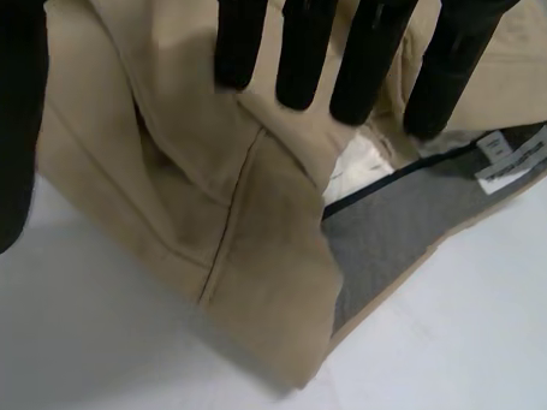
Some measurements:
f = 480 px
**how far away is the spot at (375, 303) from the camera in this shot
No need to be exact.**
Close to 21 centimeters.

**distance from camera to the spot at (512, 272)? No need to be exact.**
It's roughly 32 centimeters from the lens.

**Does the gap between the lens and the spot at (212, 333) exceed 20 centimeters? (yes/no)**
No.

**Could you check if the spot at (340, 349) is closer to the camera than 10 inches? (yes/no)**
Yes.

